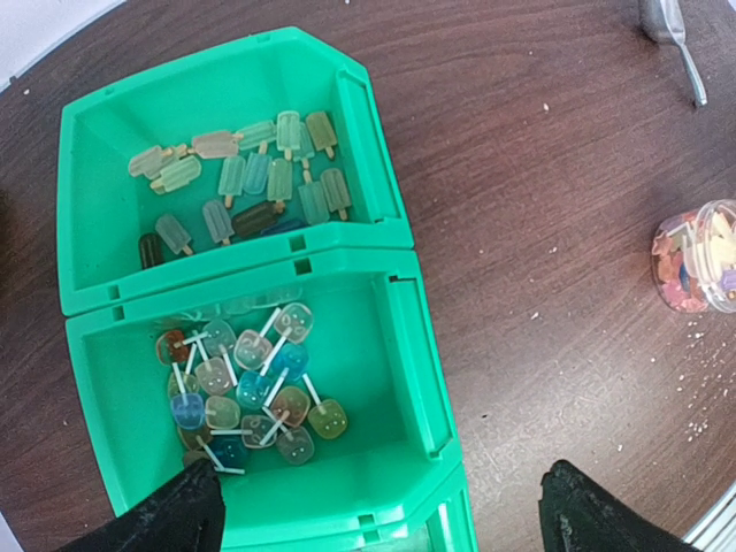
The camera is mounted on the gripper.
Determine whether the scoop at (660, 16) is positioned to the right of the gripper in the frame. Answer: yes
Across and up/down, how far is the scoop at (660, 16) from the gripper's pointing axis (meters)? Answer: Move 0.267 m to the right and 0.226 m up.
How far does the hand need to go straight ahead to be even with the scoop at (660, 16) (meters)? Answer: 0.265 m more.
